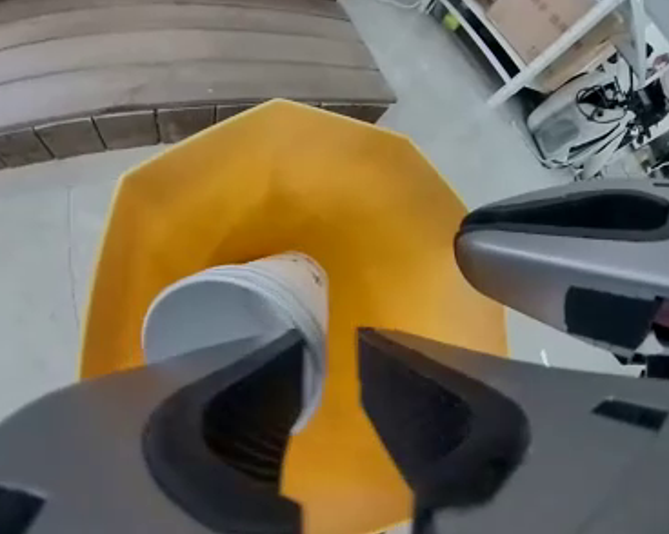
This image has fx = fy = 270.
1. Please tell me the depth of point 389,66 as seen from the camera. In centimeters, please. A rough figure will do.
About 64 cm.
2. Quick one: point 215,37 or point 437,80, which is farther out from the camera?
Point 437,80.
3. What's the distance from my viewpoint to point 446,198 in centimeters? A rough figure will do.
About 17 cm.
